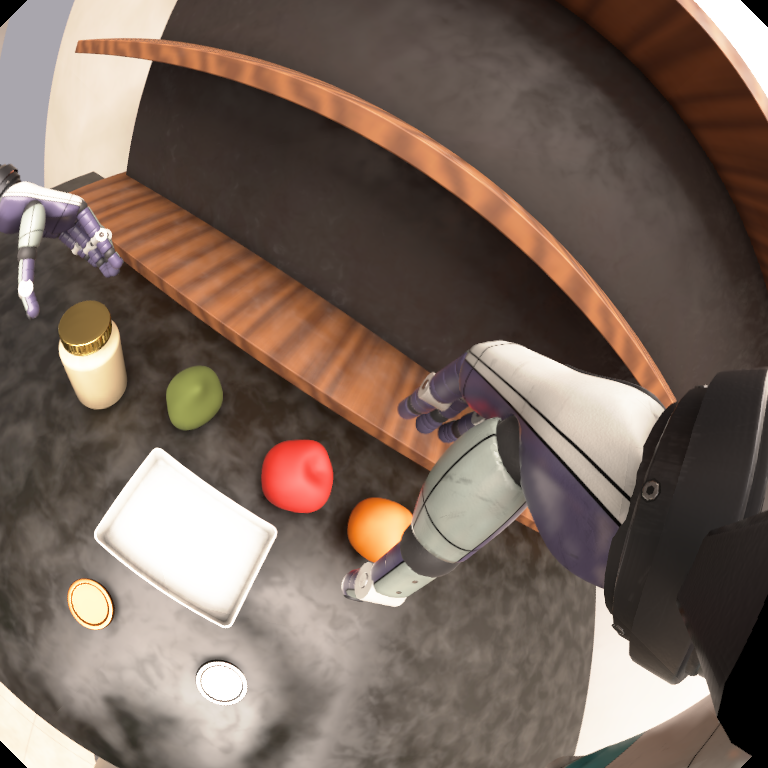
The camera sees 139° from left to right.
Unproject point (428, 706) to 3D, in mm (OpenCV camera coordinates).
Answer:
(66, 482, 292)

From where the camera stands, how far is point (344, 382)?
1.536 feet

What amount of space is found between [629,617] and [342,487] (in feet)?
1.472

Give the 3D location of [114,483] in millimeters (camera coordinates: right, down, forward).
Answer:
(-331, 122, 275)

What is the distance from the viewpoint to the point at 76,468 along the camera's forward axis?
0.249m

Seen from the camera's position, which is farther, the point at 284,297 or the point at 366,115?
the point at 284,297

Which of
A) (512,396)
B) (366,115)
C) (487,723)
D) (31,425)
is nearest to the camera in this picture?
(512,396)

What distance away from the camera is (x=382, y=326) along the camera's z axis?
55.6 cm

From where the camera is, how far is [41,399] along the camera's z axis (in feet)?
0.815

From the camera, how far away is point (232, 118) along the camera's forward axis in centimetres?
34.9

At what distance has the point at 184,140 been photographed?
0.381 metres

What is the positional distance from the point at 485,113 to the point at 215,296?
1.517 feet

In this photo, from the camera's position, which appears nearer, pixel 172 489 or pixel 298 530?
pixel 172 489

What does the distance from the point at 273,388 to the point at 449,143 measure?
1.465 feet

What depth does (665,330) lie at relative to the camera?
381 millimetres

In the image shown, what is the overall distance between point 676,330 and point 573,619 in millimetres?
683

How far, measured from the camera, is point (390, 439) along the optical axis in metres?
0.465

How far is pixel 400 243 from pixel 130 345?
0.448m

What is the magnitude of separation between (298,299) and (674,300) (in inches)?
25.18

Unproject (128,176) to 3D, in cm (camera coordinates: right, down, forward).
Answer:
(-58.8, -47.7, 44.3)

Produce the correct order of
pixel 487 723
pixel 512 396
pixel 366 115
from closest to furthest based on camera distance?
pixel 512 396 < pixel 366 115 < pixel 487 723

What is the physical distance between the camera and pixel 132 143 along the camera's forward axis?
0.386 metres
